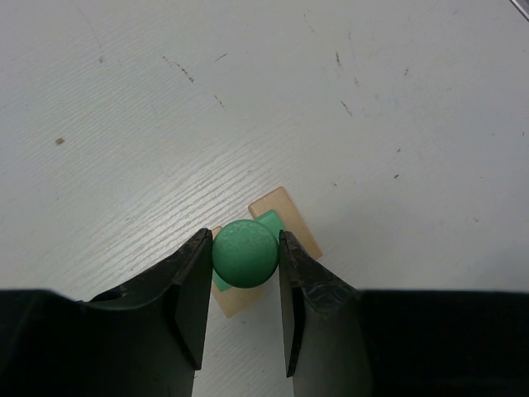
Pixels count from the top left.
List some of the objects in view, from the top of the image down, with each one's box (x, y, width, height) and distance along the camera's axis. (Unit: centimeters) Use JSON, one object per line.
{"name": "wooden block", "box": [249, 187, 73, 72], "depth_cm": 24.0}
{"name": "wooden block", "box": [211, 227, 52, 91], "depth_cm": 22.9}

